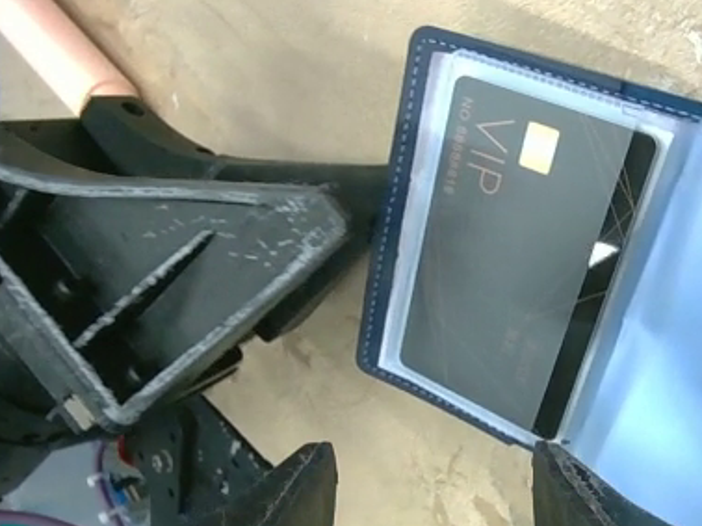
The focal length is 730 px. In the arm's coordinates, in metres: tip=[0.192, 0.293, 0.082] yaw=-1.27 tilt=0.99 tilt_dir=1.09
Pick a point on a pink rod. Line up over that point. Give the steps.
Pink rod: pixel (69, 71)
Spot straight below the gripper: (601, 403)
Error right in the picture ~ -0.296 m
Error up in the picture ~ 0.111 m
Picture right, in the arm's axes = (cos(yaw), sin(yaw)) = (cos(-1.27), sin(-1.27)) = (0.296, -0.955)
Picture up, in the arm's axes = (-sin(yaw), cos(yaw)) = (0.955, 0.296)
Move = error right * picture right + error up * picture up = -0.296 * (0.296, -0.955) + 0.111 * (0.955, 0.296) = (0.018, 0.316) m
Target = tip + move = (0.192, 0.293) + (0.018, 0.316) = (0.210, 0.609) m
Length of the move = sqrt(0.018**2 + 0.316**2) = 0.317 m
Already lined up (within 0.02 m)? 0.317 >= 0.02, so no
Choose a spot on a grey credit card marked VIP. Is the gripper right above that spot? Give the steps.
Grey credit card marked VIP: pixel (530, 166)
Spot straight below the gripper: (601, 403)
Error right in the picture ~ -0.015 m
Error up in the picture ~ 0.059 m
Picture right, in the arm's axes = (cos(yaw), sin(yaw)) = (cos(-1.27), sin(-1.27)) = (0.296, -0.955)
Picture up, in the arm's axes = (-sin(yaw), cos(yaw)) = (0.955, 0.296)
Move = error right * picture right + error up * picture up = -0.015 * (0.296, -0.955) + 0.059 * (0.955, 0.296) = (0.052, 0.032) m
Target = tip + move = (0.192, 0.293) + (0.052, 0.032) = (0.244, 0.325) m
Length of the move = sqrt(0.052**2 + 0.032**2) = 0.061 m
Lined up (within 0.02 m)? 0.061 >= 0.02, so no
